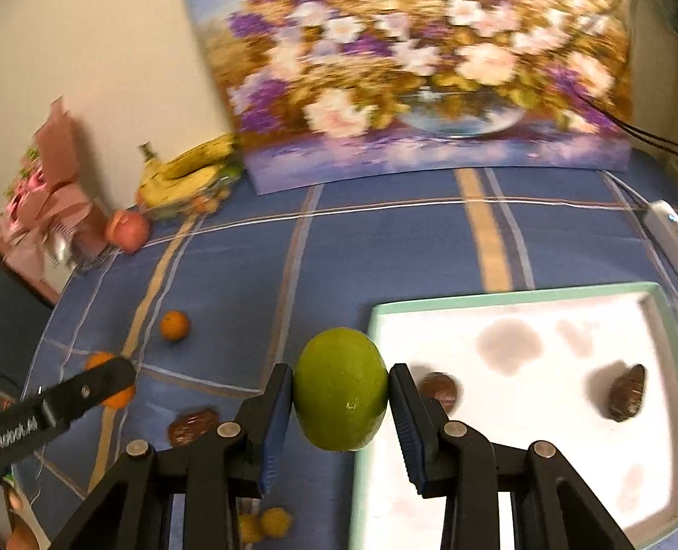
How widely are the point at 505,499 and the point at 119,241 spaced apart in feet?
2.09

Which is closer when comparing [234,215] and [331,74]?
[331,74]

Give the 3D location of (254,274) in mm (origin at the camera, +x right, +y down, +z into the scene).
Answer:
(-98, -1, 348)

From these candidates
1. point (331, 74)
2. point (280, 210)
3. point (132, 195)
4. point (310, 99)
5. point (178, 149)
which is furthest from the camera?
point (132, 195)

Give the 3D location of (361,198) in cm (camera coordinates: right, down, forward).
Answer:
(2.9, -9.7, 38.1)

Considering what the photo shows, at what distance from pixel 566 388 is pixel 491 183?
26.0cm

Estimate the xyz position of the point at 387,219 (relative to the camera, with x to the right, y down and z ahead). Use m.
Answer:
(0.055, -0.063, 0.344)

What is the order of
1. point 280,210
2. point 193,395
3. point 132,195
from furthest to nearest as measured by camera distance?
point 132,195 > point 280,210 > point 193,395

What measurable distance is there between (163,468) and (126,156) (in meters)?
0.66

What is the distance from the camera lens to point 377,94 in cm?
33.3

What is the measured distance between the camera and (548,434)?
0.17 metres

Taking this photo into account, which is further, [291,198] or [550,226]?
[291,198]

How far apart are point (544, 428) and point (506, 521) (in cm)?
7.7

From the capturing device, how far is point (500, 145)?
1.111 ft

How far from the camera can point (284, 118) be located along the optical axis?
37.1cm

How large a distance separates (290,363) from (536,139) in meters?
0.41

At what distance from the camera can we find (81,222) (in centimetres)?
41.3

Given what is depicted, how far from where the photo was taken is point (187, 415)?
0.24m

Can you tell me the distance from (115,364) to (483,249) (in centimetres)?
31.2

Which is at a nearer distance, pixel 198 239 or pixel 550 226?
pixel 550 226

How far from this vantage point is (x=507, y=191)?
1.074ft

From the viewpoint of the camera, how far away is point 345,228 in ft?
1.16

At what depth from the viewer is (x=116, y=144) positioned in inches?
18.55
